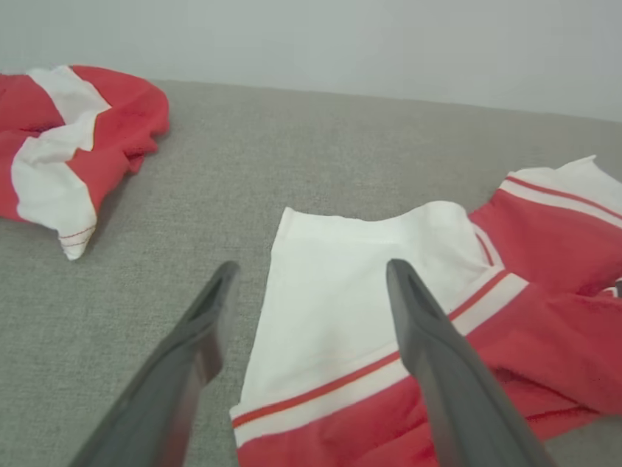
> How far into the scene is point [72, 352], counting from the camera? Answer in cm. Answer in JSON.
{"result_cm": 17.1}
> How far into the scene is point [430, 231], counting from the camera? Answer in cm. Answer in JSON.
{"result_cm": 20.4}
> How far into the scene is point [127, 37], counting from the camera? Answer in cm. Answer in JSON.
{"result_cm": 52.5}
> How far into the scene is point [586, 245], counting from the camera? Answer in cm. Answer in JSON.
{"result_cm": 21.4}
